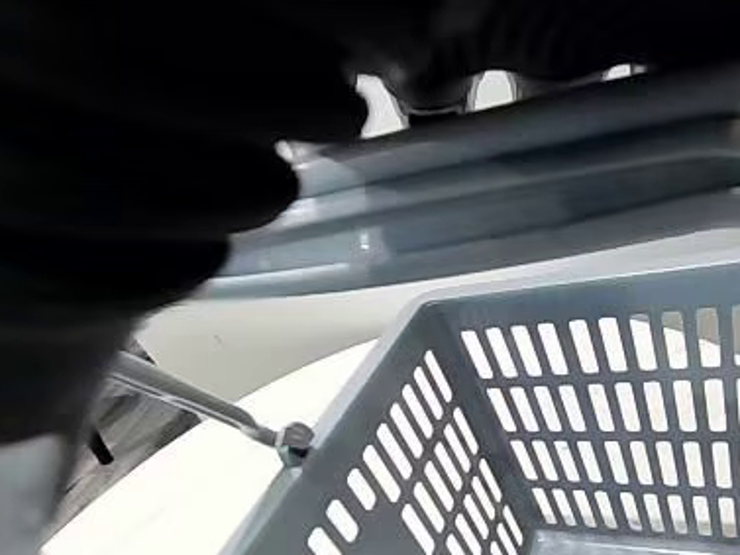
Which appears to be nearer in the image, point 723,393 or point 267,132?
point 267,132

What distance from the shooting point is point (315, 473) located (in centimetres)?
26.8

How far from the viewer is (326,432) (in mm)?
281

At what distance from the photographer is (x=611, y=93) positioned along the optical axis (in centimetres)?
8.5

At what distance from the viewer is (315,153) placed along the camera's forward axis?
0.107 m

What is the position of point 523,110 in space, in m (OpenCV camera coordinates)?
(0.023, -0.025, 0.091)

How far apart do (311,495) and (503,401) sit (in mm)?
150

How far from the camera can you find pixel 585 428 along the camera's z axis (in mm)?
344

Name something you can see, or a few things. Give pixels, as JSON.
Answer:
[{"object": "handle", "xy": [656, 144]}]

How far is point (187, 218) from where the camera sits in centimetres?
6.9

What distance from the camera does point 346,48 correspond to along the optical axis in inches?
2.54

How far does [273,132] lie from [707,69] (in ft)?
0.190

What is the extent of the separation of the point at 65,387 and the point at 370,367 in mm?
235

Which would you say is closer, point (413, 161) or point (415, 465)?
point (413, 161)

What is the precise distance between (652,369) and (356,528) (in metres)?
0.177

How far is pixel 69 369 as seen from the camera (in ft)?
0.269

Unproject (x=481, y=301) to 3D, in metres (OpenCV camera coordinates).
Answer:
(0.064, 0.013, 0.334)

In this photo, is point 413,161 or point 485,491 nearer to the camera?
point 413,161
